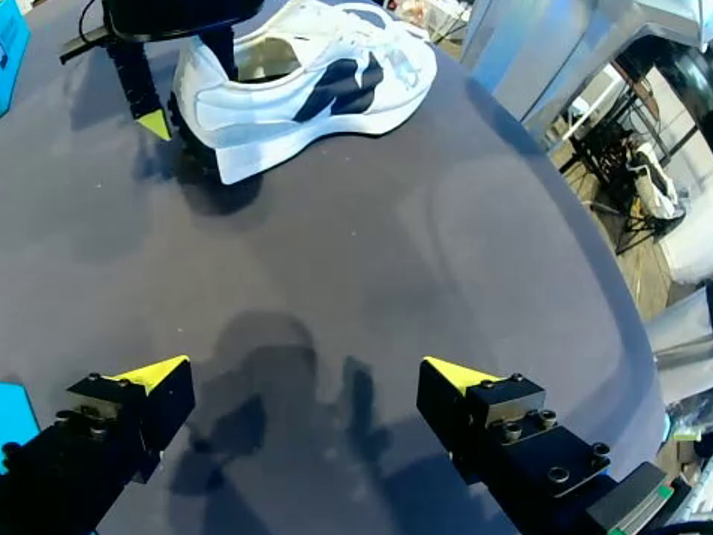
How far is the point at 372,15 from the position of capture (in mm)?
397

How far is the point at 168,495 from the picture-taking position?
0.155m

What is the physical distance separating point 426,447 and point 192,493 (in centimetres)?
17.6

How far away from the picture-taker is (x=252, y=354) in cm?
20.7

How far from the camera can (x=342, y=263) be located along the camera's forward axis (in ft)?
0.804

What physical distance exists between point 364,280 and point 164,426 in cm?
18.6

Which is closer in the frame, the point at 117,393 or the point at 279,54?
the point at 117,393

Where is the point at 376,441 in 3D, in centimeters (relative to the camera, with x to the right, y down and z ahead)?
(1.9, 12.7, 20.8)

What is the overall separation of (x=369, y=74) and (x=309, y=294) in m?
0.192

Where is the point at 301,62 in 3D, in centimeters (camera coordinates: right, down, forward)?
(-3.5, -14.6, 19.0)

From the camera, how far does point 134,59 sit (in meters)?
0.126

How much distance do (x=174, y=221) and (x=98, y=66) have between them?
0.308 m

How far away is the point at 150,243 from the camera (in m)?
0.212

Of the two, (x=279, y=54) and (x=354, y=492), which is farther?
(x=279, y=54)

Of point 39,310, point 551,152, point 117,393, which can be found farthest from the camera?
point 551,152

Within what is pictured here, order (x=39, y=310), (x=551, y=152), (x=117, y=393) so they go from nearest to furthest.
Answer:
1. (x=117, y=393)
2. (x=39, y=310)
3. (x=551, y=152)

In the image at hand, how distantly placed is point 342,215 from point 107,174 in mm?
226

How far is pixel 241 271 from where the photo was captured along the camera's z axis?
0.224 m

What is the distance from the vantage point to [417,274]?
0.844 ft

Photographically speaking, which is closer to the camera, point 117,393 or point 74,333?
point 117,393

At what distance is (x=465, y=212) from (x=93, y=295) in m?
0.337

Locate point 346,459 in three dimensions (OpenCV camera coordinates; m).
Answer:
(-0.002, 0.138, 0.198)

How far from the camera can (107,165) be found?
0.220 meters
